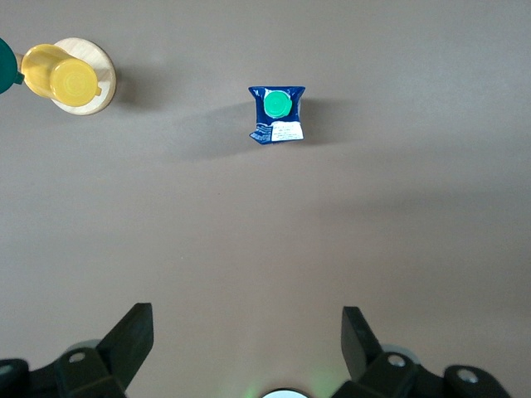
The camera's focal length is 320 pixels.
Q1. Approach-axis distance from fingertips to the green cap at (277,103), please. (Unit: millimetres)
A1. 241

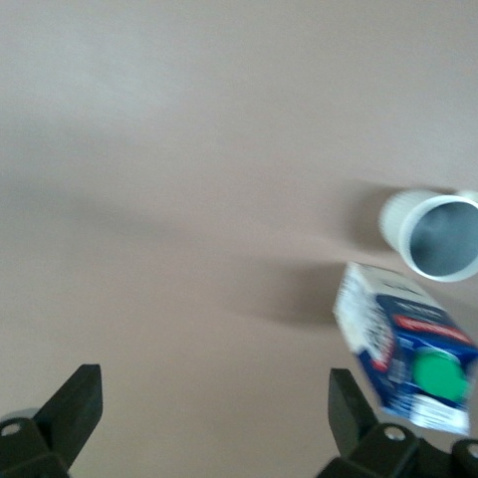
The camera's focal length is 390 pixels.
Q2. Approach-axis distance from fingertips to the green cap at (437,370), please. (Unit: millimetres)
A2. 122

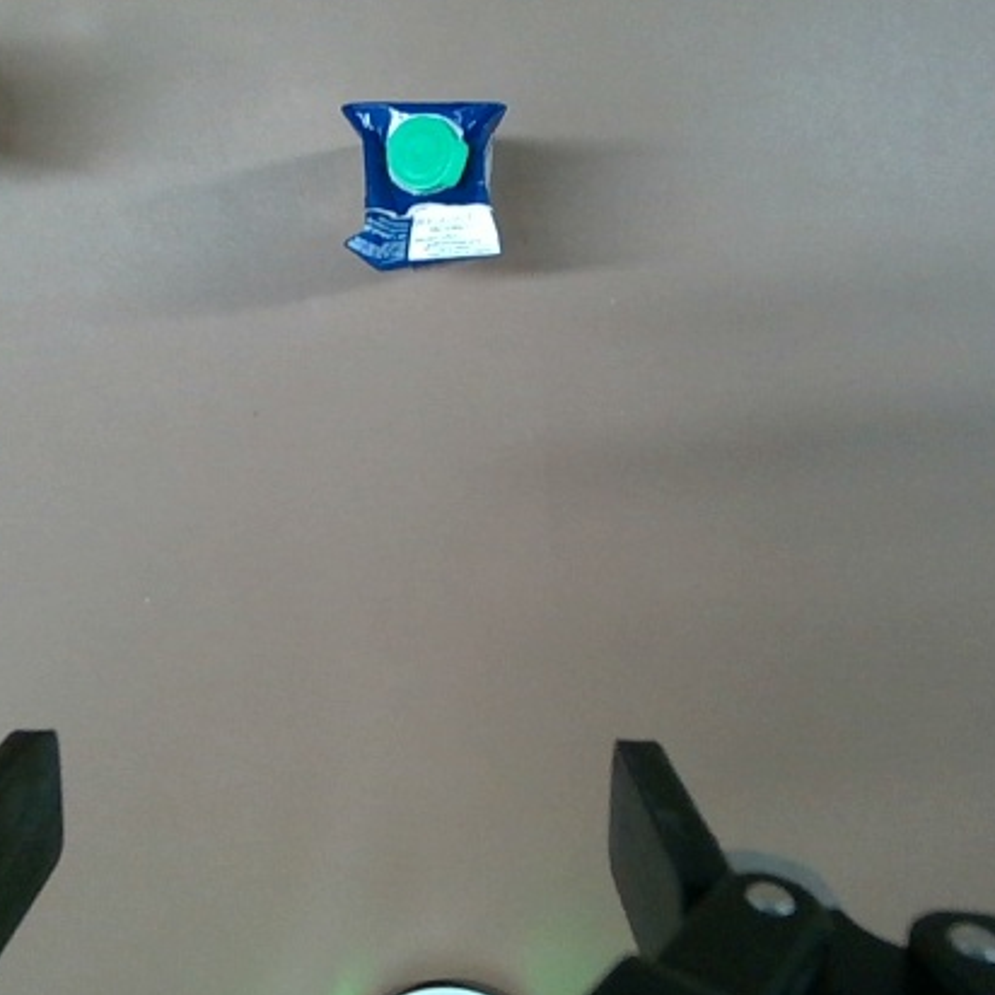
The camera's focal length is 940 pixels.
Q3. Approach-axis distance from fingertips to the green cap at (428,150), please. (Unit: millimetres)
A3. 242

